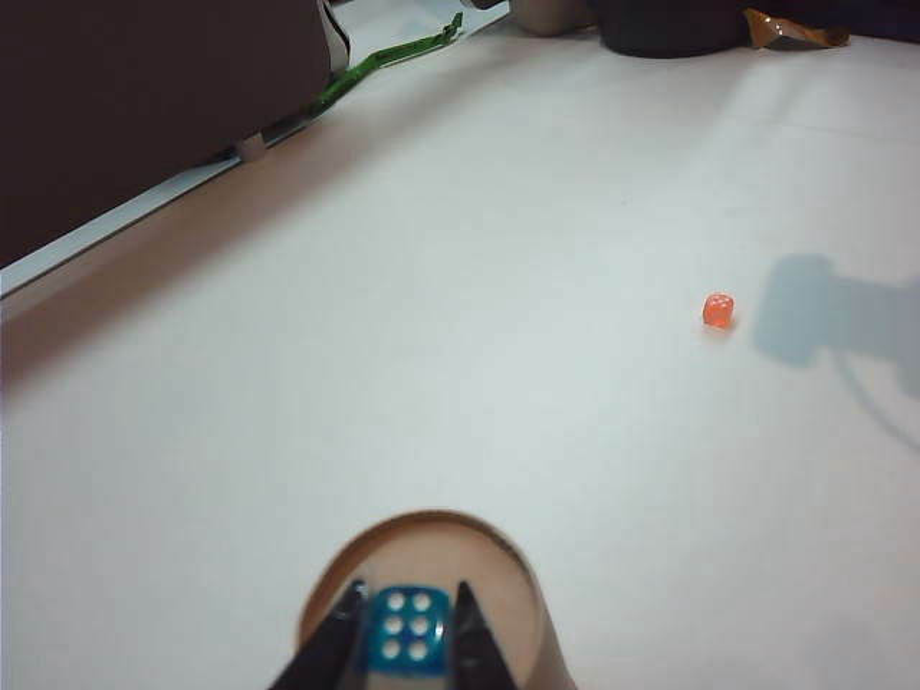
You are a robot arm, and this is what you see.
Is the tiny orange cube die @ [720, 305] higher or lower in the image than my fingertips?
higher
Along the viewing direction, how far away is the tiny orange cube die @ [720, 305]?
approximately 12.5 inches
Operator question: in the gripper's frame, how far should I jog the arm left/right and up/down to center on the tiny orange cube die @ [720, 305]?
right 5.0 inches / down 2.2 inches
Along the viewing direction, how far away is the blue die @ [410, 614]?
approximately 3.8 inches
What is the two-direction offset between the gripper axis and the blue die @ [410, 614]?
right 0.0 inches / down 0.1 inches
